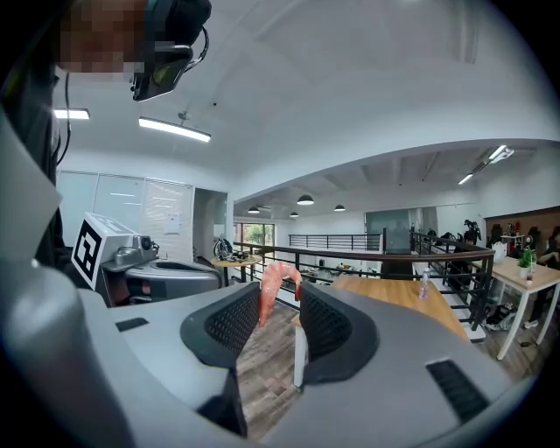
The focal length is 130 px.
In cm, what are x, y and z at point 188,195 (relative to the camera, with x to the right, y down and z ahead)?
(-206.8, -60.8, 263.8)

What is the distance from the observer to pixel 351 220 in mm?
6324

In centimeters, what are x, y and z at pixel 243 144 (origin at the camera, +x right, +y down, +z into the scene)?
(-95.8, -208.3, 319.4)

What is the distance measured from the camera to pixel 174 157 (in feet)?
7.803

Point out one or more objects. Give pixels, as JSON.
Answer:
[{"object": "shrimp", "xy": [267, 294]}]

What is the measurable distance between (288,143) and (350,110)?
3.821 feet

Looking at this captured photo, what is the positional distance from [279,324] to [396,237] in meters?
6.553

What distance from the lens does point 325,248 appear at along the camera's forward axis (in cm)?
721.7

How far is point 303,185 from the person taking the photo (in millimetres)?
5875

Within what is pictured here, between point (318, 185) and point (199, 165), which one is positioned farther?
point (318, 185)

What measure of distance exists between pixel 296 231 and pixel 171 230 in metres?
7.192

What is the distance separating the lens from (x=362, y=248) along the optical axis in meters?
5.868

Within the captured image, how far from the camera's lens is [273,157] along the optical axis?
246.1 cm

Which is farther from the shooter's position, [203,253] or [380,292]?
[203,253]

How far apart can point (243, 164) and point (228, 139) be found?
747mm

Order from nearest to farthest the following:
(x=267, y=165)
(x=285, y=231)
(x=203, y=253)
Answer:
(x=267, y=165), (x=203, y=253), (x=285, y=231)

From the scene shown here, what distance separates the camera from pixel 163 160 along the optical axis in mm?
2217

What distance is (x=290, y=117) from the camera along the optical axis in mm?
2184
